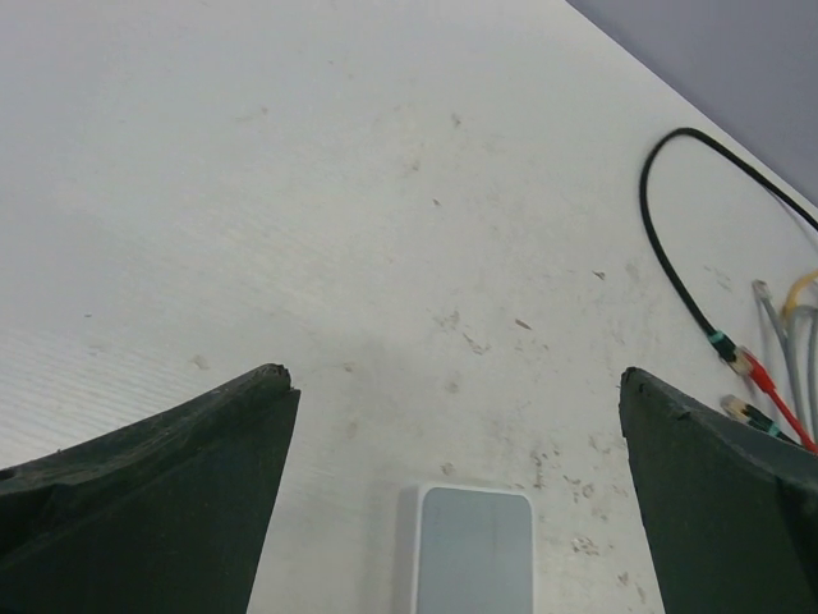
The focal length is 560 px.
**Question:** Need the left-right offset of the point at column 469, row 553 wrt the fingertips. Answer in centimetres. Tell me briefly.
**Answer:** Around 0.4 centimetres right.

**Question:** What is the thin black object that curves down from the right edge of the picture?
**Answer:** A black cable

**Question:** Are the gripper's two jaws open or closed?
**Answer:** Open

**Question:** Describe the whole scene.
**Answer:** A gripper with two dark jaws is held over a white surface marked with dirt and scuffs. Between the jaws, at the bottom, is a flat white-edged block with a grey top. Several cables in black, red, grey and yellow lie at the right side.

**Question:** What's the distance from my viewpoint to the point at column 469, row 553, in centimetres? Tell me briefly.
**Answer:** Around 27.0 centimetres.

